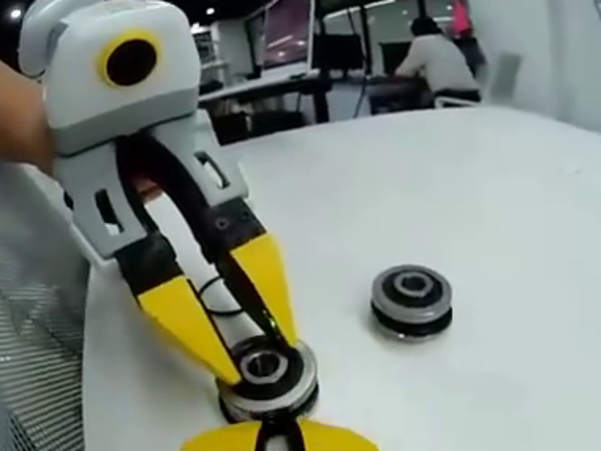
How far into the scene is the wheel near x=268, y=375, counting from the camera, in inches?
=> 4.7 in.
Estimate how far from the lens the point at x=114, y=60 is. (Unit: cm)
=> 9.2 cm.
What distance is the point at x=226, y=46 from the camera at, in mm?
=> 4260 mm.
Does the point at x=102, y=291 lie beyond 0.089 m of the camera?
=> Yes.
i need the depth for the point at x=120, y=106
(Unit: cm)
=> 10.8 cm.
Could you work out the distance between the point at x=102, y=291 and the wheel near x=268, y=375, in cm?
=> 16.7 cm.
